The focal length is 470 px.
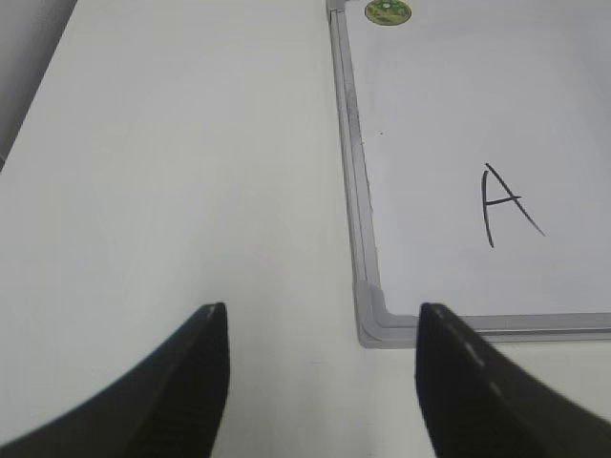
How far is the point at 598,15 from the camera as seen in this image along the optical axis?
1.772ft

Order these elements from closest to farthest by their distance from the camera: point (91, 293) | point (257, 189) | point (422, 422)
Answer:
point (422, 422) → point (91, 293) → point (257, 189)

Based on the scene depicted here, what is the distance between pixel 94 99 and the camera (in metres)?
0.477

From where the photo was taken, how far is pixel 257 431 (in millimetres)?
300

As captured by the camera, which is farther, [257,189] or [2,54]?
[2,54]

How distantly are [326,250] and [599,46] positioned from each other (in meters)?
0.388

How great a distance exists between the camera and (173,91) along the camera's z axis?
483mm

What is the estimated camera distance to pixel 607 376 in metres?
0.318

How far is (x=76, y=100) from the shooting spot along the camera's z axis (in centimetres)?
47.7

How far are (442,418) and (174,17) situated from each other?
1.845 ft

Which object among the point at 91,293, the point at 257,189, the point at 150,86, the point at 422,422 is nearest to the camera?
the point at 422,422

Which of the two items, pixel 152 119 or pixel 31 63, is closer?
pixel 152 119

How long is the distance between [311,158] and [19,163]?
26.5 centimetres

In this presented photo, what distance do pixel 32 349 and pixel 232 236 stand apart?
0.527 ft

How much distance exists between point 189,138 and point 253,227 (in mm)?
120

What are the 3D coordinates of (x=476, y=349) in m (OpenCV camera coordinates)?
(0.033, 0.027, 0.092)

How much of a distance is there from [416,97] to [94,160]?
31.3cm

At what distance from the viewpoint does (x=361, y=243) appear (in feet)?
1.231

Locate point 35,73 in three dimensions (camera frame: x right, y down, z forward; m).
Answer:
(-0.303, -0.157, 0.532)

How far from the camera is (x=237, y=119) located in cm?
46.0

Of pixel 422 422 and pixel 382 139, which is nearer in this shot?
pixel 422 422

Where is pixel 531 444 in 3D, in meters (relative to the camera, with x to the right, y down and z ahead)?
(0.030, 0.031, 0.064)

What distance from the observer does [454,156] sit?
425 millimetres
